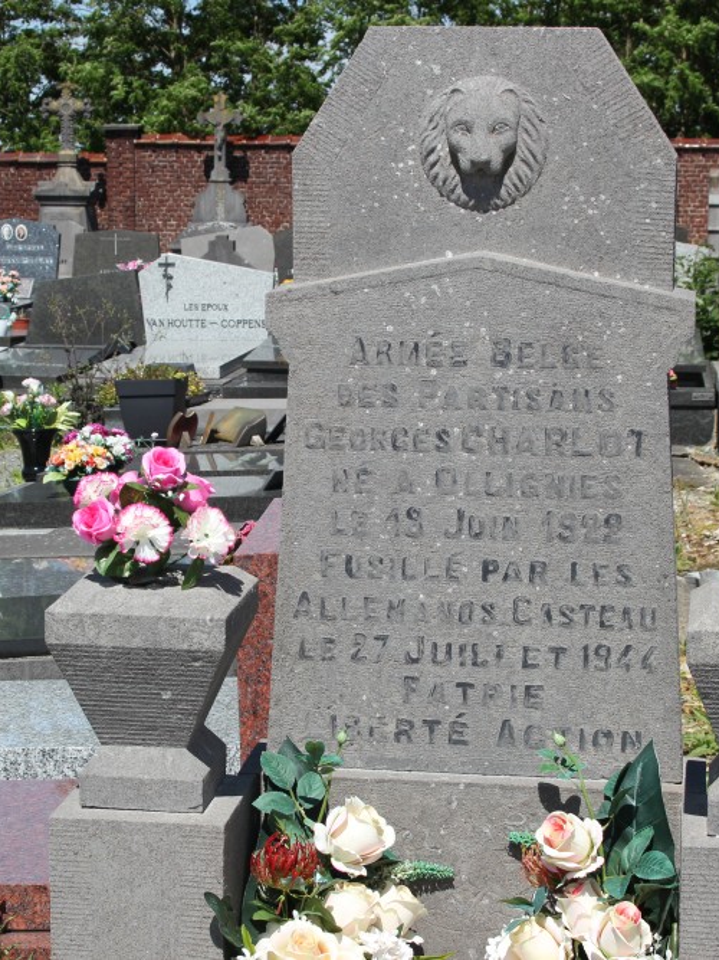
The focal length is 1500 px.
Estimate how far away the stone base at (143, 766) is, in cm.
338.1
